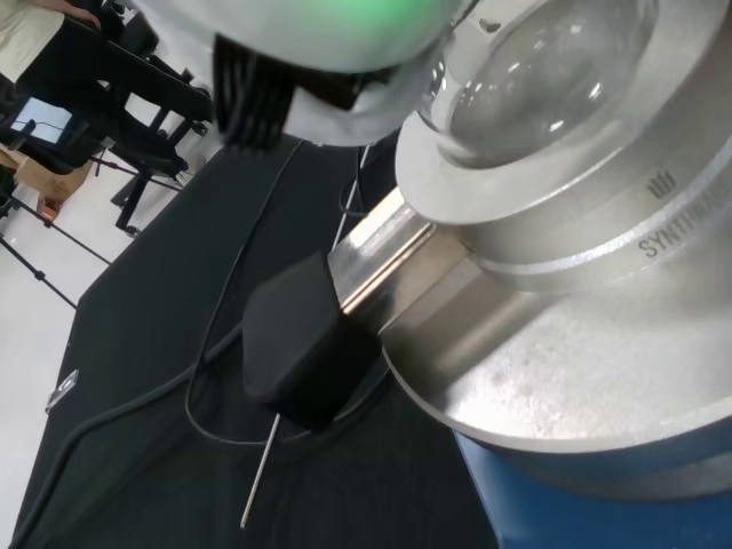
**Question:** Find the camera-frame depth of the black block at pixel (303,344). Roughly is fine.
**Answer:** around 160 mm

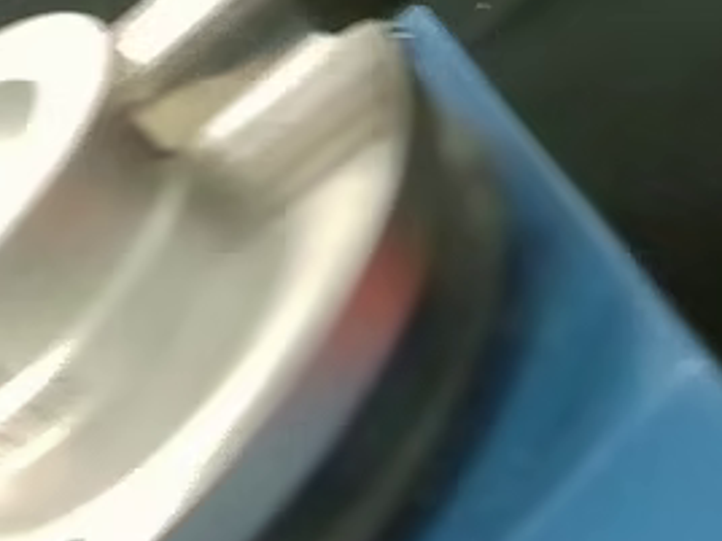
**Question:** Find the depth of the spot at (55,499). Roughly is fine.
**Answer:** around 229 mm

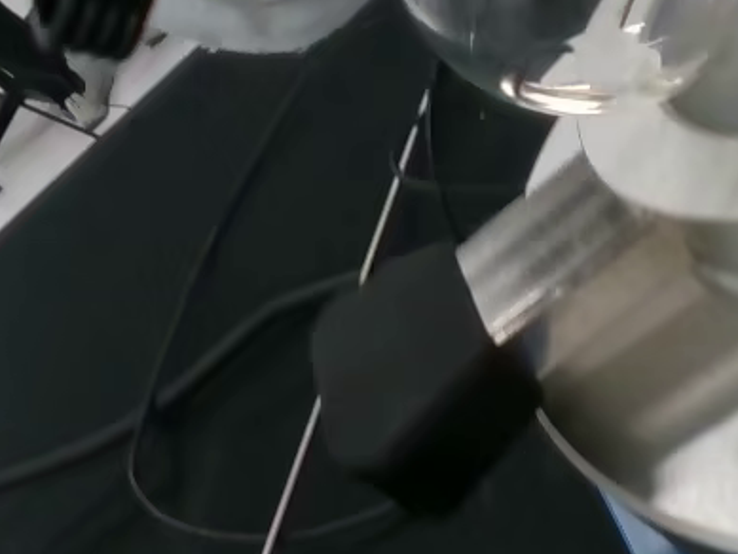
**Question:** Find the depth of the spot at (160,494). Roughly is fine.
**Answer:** around 428 mm

